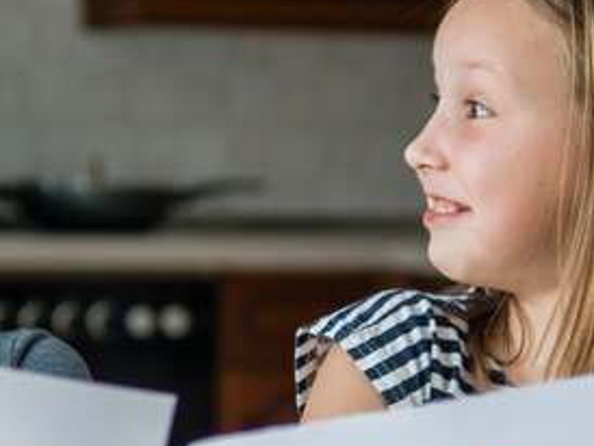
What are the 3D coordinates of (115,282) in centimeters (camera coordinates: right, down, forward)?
(-33, 11, 340)

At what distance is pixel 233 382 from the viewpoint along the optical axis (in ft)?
11.5

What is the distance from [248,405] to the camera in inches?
138

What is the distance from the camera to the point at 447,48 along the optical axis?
139 centimetres

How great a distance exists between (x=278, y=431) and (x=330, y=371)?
2.22ft

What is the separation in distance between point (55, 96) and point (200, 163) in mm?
365

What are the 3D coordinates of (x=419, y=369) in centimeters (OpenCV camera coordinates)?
(9, 11, 147)

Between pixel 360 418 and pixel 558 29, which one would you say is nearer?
pixel 360 418

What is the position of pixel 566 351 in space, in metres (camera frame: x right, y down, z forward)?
(0.20, 0.09, 1.39)

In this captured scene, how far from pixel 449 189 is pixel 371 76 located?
3107mm

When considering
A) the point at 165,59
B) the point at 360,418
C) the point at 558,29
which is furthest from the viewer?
the point at 165,59

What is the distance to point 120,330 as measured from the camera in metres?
3.39

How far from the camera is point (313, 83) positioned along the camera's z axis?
174 inches

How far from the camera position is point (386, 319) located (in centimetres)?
150

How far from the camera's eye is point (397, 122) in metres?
4.50

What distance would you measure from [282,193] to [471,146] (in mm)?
3011

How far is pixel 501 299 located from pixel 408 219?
284 cm

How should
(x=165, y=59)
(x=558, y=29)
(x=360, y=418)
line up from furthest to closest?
(x=165, y=59)
(x=558, y=29)
(x=360, y=418)

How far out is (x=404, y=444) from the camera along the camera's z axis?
2.81ft

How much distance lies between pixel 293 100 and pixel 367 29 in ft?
0.99

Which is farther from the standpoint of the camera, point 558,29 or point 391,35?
point 391,35

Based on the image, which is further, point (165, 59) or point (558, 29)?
point (165, 59)

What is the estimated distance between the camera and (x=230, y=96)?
4.32m
